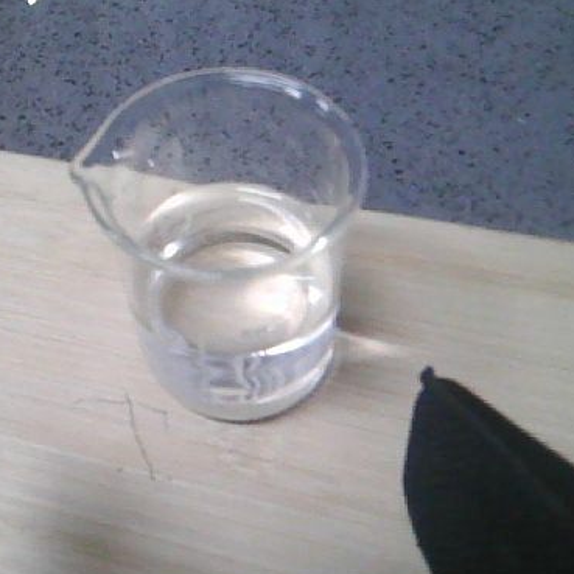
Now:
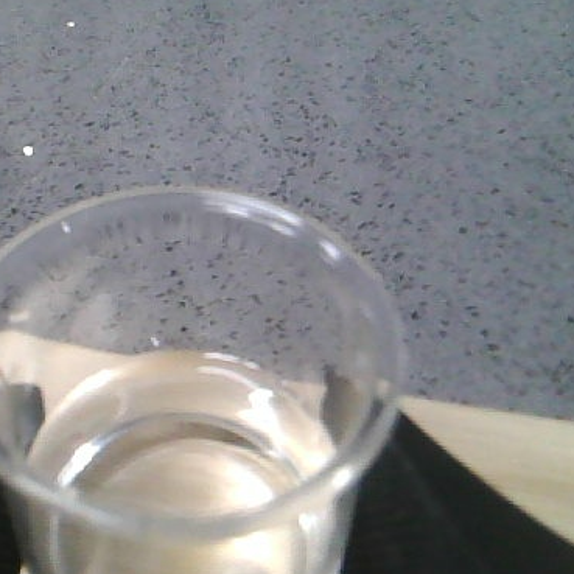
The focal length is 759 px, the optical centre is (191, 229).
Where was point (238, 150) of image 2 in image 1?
[214, 4]
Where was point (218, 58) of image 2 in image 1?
out of view
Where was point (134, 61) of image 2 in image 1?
out of view
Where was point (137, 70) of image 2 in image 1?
out of view
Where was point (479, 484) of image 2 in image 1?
on the gripper
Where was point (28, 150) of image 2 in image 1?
out of view
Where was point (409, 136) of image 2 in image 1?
out of view
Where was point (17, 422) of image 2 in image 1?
moved
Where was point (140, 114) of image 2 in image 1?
out of view
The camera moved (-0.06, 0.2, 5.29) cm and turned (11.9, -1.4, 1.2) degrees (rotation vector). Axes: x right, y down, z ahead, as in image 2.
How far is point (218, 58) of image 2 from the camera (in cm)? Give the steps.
Match in image 1: out of view, so can't triangulate
Depth by eye ~ 30.2 cm
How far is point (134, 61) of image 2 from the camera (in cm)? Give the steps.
Match in image 1: out of view, so can't triangulate
Depth by eye ~ 30.7 cm
